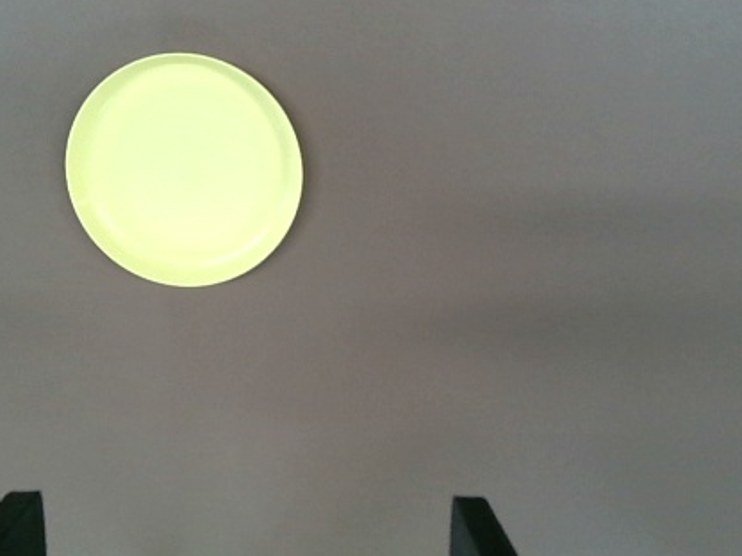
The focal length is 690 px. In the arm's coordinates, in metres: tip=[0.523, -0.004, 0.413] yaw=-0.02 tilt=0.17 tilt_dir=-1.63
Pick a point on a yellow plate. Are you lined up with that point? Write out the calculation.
Yellow plate: at (182, 152)
Going straight down, the gripper lands at: (284, 194)
Offset right in the picture ≈ -0.081 m
Offset up in the picture ≈ 0.033 m
Picture right, in the arm's axes = (cos(yaw), sin(yaw)) = (cos(-0.02), sin(-0.02)) = (1.000, -0.020)
Picture up, in the arm's axes = (-sin(yaw), cos(yaw)) = (0.020, 1.000)
Move = offset right × picture right + offset up × picture up = -0.081 × (1.000, -0.020) + 0.033 × (0.020, 1.000) = (-0.080, 0.035) m
New position = tip + move = (0.523, -0.004) + (-0.080, 0.035) = (0.443, 0.031) m
Distance to move = √((-0.080)² + 0.035²) = 0.087 m
Lined up (within 0.02 m)? 0.087 ≥ 0.02, so no
